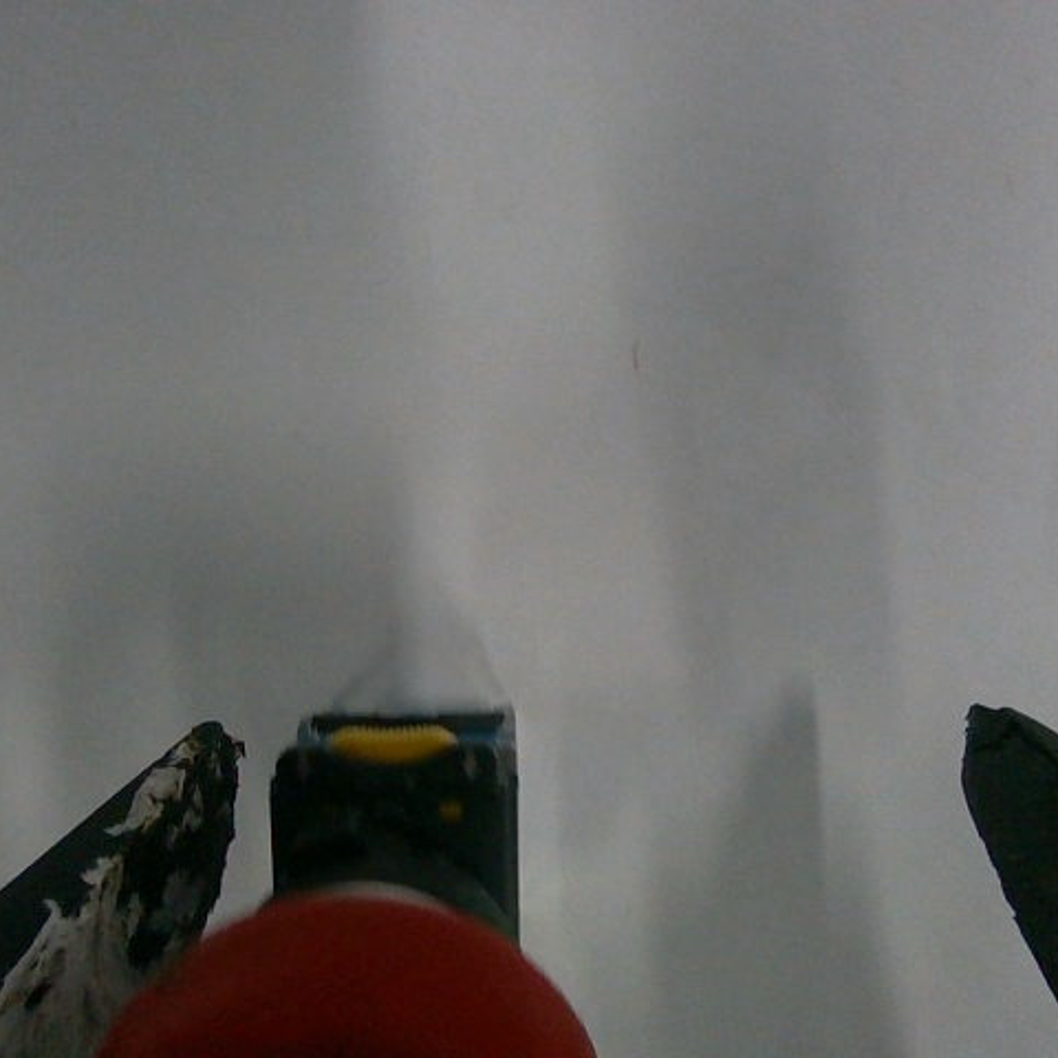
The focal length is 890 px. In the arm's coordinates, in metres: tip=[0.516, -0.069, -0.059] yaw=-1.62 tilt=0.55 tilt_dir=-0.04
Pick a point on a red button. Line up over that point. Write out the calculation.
Red button: at (351, 979)
Going straight down, the gripper lands at: (600, 719)
Offset right in the picture ≈ -0.020 m
Offset up in the picture ≈ -0.007 m
Picture right, in the arm's axes = (cos(yaw), sin(yaw)) = (cos(-1.62), sin(-1.62)) = (-0.049, -0.999)
Picture up, in the arm's axes = (-sin(yaw), cos(yaw)) = (0.999, -0.049)
Move = offset right * picture right + offset up * picture up = -0.020 * (-0.049, -0.999) + (-0.007) * (0.999, -0.049) = (-0.006, 0.020) m
New position = tip + move = (0.516, -0.069) + (-0.006, 0.020) = (0.510, -0.049) m
Distance to move = sqrt((-0.006)^2 + 0.020^2) = 0.021 m
Lined up already (within 0.02 m)? 0.021 >= 0.02, so no
